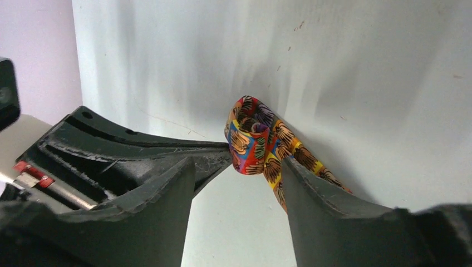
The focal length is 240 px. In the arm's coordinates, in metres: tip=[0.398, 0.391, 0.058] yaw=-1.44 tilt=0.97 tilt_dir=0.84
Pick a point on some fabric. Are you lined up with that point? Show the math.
Fabric: pixel (262, 141)
Going straight down, the gripper lands at: (262, 153)
Offset right in the image ≈ 0.000 m
Offset up in the image ≈ 0.008 m
Image right, in the arm's axes = (cos(yaw), sin(yaw)) = (cos(-1.44), sin(-1.44)) = (0.130, -0.991)
Image up, in the arm's axes = (-sin(yaw), cos(yaw)) = (0.991, 0.130)
Move = offset right * image right + offset up * image up = 0.000 * (0.130, -0.991) + 0.008 * (0.991, 0.130) = (0.008, 0.001) m
New position = tip + move = (0.398, 0.391) + (0.008, 0.001) = (0.406, 0.392) m
Length of the move = sqrt(0.008^2 + 0.001^2) = 0.008 m
Lined up (within 0.02 m)? 0.008 < 0.02, so yes
